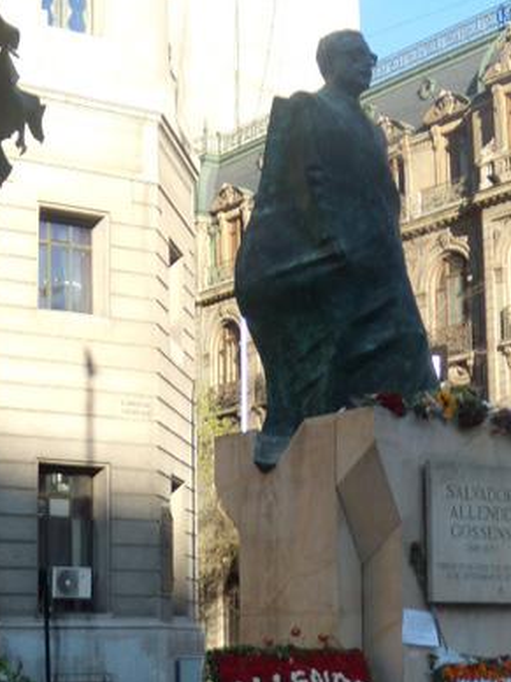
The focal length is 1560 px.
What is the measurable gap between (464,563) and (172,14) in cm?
2449

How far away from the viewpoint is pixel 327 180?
12015 millimetres

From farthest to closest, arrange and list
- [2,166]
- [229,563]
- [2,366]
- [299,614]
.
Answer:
[229,563] > [2,366] > [299,614] > [2,166]

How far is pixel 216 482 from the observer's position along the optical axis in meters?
12.5

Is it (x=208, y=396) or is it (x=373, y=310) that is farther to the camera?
(x=208, y=396)

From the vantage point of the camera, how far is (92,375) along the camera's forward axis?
1099 inches

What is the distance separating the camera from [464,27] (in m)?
59.0

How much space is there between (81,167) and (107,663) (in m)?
8.91

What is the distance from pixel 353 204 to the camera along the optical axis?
12.1 metres

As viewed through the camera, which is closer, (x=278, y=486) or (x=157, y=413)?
(x=278, y=486)

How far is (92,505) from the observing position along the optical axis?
1096 inches

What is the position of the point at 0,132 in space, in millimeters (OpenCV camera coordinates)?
(-997, -813, 6155)

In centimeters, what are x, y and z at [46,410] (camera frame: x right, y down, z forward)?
(-367, 121, 2731)

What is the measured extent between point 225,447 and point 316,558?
56.7 inches

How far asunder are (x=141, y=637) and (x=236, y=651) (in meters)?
17.1

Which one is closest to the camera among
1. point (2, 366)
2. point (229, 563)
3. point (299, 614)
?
point (299, 614)

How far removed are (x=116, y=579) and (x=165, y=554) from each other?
173 centimetres

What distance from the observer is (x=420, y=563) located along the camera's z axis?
36.7 feet

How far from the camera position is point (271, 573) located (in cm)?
1178

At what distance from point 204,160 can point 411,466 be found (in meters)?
57.9

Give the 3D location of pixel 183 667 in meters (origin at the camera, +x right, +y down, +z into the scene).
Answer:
(-1.36, 6.18, 29.33)

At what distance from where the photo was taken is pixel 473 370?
53.9 m
